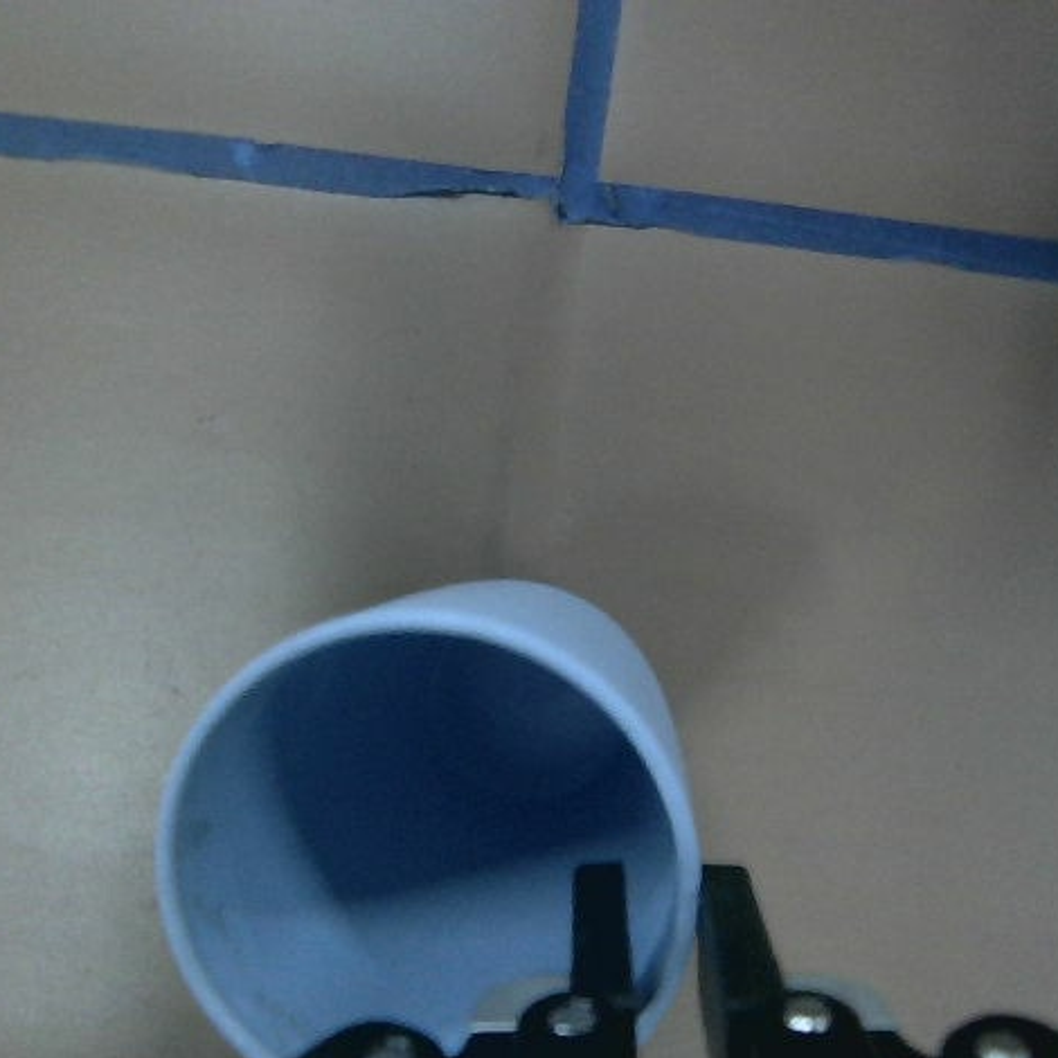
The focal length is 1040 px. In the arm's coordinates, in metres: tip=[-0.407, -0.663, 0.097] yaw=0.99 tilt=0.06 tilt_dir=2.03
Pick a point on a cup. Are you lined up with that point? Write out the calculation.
Cup: pixel (392, 793)
Spot straight below the gripper: (667, 899)
Error right in the image ≈ -0.053 m
Error up in the image ≈ 0.001 m
Image right, in the arm's axes = (cos(yaw), sin(yaw)) = (cos(0.99), sin(0.99)) = (0.549, 0.836)
Image up, in the arm's axes = (-sin(yaw), cos(yaw)) = (-0.836, 0.549)
Move = error right * image right + error up * image up = -0.053 * (0.549, 0.836) + 0.001 * (-0.836, 0.549) = (-0.030, -0.044) m
Goal = tip + move = (-0.407, -0.663) + (-0.030, -0.044) = (-0.437, -0.707) m
Distance to move = sqrt((-0.030)^2 + (-0.044)^2) = 0.053 m
Lined up (within 0.02 m)? 0.053 >= 0.02, so no
